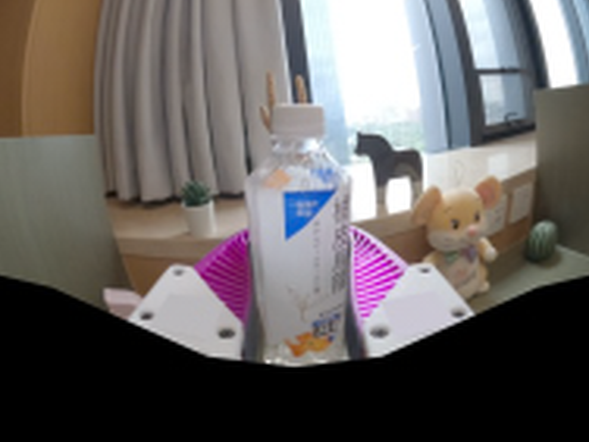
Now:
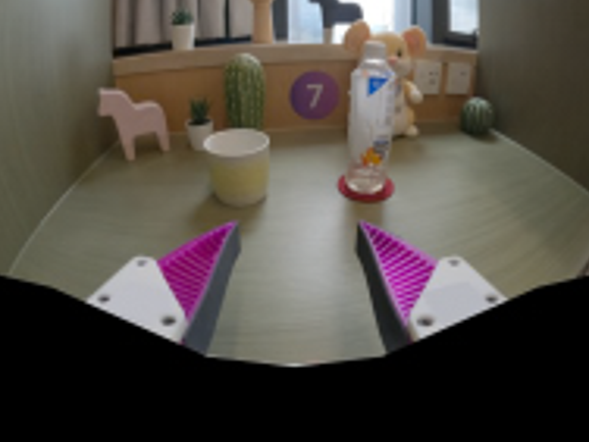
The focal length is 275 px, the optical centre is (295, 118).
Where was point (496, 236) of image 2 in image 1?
out of view
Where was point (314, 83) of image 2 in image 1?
hidden
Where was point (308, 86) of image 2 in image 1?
hidden
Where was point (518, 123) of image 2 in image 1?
[579, 233]
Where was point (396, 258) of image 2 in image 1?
on the gripper
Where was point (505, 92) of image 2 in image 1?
[567, 204]
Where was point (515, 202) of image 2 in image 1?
out of view
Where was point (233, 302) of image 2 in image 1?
out of view
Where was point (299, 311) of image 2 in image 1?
out of view
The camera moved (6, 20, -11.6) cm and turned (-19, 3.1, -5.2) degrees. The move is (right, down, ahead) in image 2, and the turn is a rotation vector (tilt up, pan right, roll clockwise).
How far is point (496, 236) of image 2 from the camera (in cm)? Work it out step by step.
Match in image 1: out of view, so can't triangulate
Depth ≈ 26.1 cm
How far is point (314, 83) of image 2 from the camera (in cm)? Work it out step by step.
Match in image 1: hidden, so can't triangulate
Depth ≈ 63.8 cm
